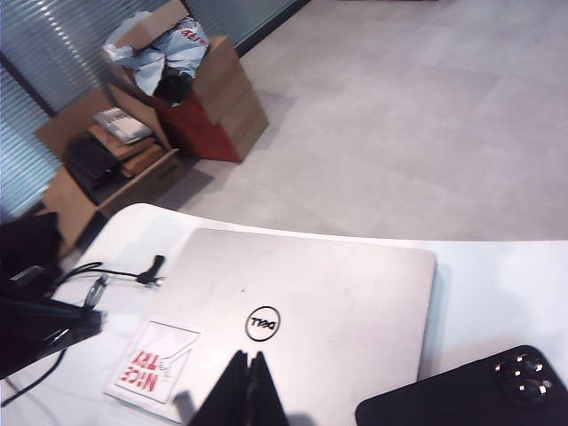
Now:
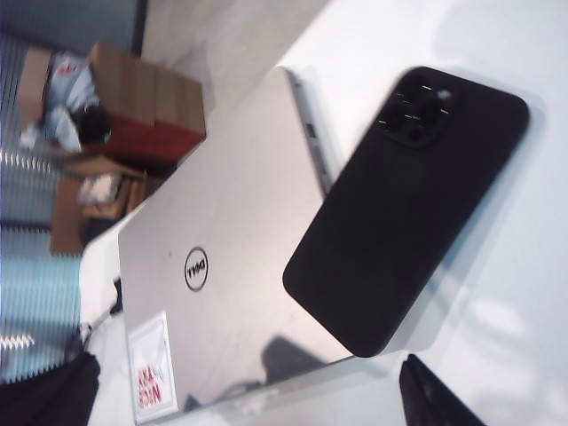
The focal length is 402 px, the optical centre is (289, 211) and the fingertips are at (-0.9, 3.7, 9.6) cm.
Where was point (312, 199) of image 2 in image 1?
[408, 368]
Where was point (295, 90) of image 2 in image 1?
[433, 279]
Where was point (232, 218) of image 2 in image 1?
[322, 316]
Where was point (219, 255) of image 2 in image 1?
[292, 331]
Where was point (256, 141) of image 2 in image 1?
[378, 283]
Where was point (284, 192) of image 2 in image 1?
[385, 341]
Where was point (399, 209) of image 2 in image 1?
out of view
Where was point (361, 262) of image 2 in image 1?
out of view
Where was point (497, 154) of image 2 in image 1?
out of view
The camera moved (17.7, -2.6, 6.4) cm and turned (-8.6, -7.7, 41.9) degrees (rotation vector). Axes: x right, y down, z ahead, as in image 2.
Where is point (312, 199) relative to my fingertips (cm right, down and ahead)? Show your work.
Same point in image 1: (408, 368)
Lens distortion: small
Corrected for the turn = (408, 368) rotated by (8.6, 7.7, -41.9) degrees = (519, 174)
Shift in x = 519 - 312 = 207 px
Pixels from centre = 519 - 289 = 230 px
Depth = (focal length * move right - pixels from centre * move ahead) / shift = (402 * 17.7 - 230 * 6.4) / 207 = (7115.4 - 1472) / 207 = 5643.4 / 207 = 27.3 cm
Right of the camera = (x - centre x) * depth / focal length = (312 - 289) * 27.3 / 402 = 1.6 cm
Down from the camera = (y - centre y) * depth / focal length = (199 - 211) * 27.3 / 402 = -0.8 cm
Offset = (right, down, depth) - fingertips = (1.6, -0.8, 27.3) - (-0.9, 3.7, 9.6) = (2.5, -4.5, 17.7) cm
Between the fingers? no
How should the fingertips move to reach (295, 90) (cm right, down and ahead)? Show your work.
Same point in image 1: (433, 279)
Lens distortion: small
Corrected for the turn = (433, 279) rotated by (8.6, 7.7, -41.9) degrees = (482, 85)
Shift in x = 482 - 295 = 187 px
Pixels from centre = 482 - 289 = 193 px
Depth = (focal length * move right - pixels from centre * move ahead) / shift = (402 * 17.7 - 193 * 6.4) / 187 = (7115.4 - 1235.2) / 187 = 5880.2 / 187 = 31.4 cm
Right of the camera = (x - centre x) * depth / focal length = (295 - 289) * 31.4 / 402 = 0.5 cm
Down from the camera = (y - centre y) * depth / focal length = (90 - 211) * 31.4 / 402 = -9.5 cm
Offset = (right, down, depth) - fingertips = (0.5, -9.5, 31.4) - (-0.9, 3.7, 9.6) = (1.4, -13.2, 21.8) cm
Between the fingers? no
